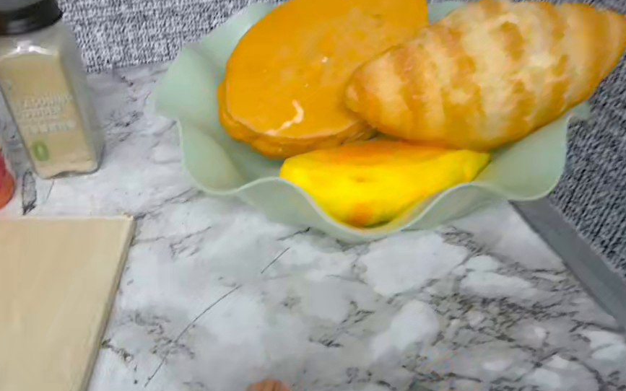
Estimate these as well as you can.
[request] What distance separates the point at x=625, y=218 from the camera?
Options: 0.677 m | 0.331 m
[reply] 0.331 m
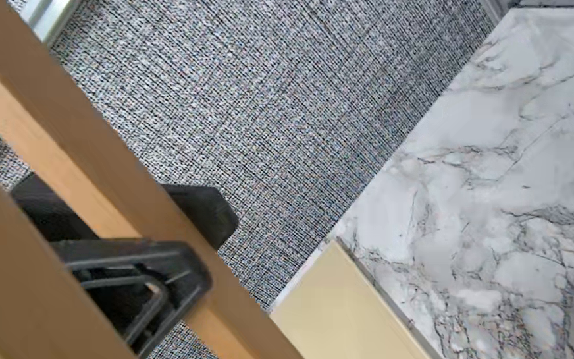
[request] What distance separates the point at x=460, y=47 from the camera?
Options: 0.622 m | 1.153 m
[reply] 0.622 m
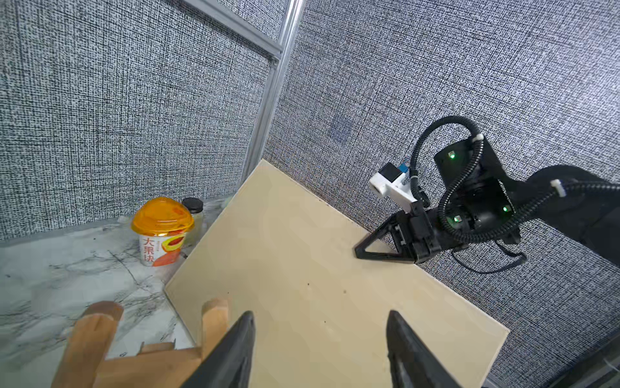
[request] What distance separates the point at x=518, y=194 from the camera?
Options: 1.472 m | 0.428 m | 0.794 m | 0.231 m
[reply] 0.231 m
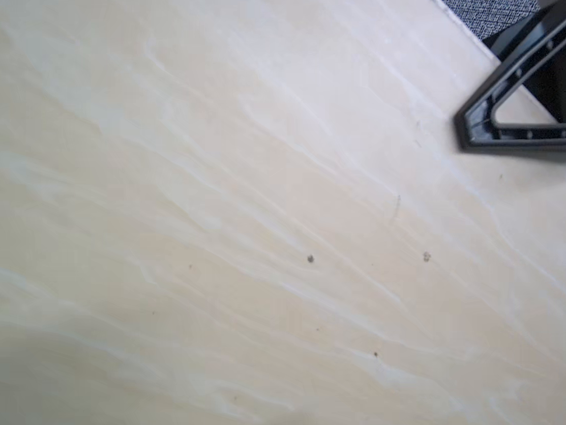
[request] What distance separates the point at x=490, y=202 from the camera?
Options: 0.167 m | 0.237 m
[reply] 0.167 m
